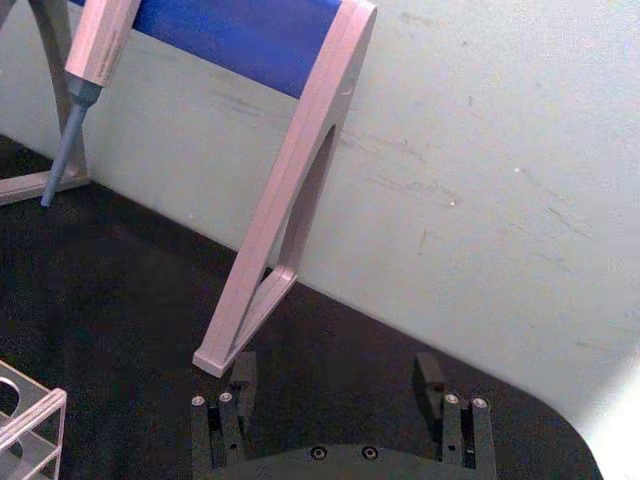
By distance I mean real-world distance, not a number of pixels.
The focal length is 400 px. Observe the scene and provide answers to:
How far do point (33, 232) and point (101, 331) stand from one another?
5.77 inches

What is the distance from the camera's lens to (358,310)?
450 millimetres

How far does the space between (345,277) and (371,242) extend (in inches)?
2.07

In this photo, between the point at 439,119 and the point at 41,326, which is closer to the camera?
the point at 41,326

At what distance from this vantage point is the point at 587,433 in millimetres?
419

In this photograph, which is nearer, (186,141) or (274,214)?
(274,214)

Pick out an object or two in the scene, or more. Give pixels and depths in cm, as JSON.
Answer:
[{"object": "rack", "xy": [32, 421], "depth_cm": 15.6}]

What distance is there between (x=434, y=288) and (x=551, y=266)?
11.2 cm

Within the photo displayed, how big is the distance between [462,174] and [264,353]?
24.4 centimetres

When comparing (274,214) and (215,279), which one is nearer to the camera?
(274,214)

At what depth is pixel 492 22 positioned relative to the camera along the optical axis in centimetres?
32.3

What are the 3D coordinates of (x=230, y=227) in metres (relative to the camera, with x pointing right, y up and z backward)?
(-0.103, 0.015, -0.465)

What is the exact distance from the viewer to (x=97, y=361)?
0.28 m

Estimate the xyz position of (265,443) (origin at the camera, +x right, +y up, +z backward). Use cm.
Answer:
(-3.6, -13.9, -26.8)

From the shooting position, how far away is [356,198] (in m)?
0.41

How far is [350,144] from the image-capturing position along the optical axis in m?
0.39

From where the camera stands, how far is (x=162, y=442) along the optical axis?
0.25 m

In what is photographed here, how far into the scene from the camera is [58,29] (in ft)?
1.17
